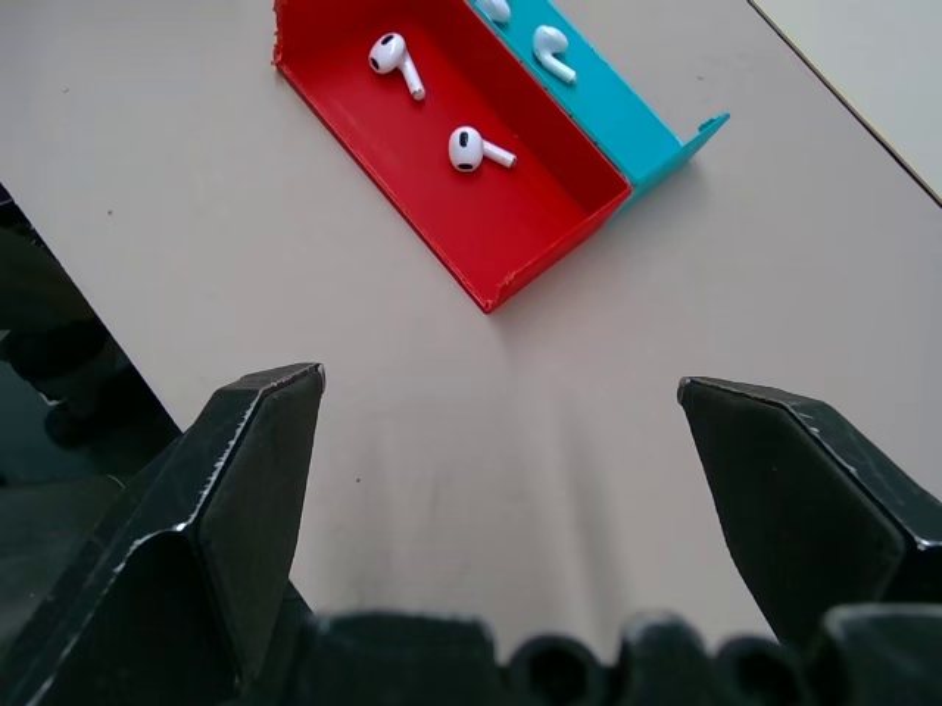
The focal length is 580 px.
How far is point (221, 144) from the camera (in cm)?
23.9
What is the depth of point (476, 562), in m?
0.212
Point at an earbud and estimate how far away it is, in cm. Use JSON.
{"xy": [387, 55], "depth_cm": 25.7}
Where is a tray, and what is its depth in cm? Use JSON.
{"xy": [498, 224], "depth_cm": 25.8}
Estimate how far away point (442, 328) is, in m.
0.238
